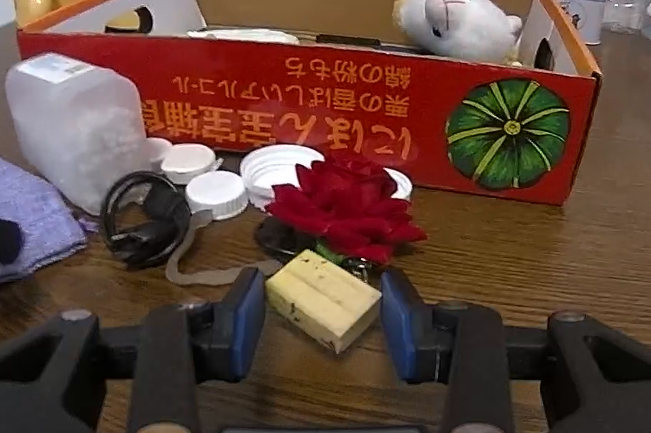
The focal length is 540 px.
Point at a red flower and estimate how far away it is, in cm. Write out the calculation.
Position in the image: (343, 202)
Edge pixels: (297, 174), (413, 241)
Apparent size = √((413 - 297)² + (241 - 174)²) = 134 px
Physical size ≈ 5.3 cm
Distance = focal length · physical size / apparent size = 540 · 5.3 / 134 = 21.4 cm
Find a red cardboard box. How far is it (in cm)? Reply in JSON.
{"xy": [499, 131], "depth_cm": 24.0}
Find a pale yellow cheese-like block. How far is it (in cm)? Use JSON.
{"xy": [311, 293], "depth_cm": 14.8}
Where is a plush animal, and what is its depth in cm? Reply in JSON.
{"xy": [439, 11], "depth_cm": 29.9}
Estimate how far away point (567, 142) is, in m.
0.23
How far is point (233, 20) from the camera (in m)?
0.49
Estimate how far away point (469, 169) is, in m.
0.26
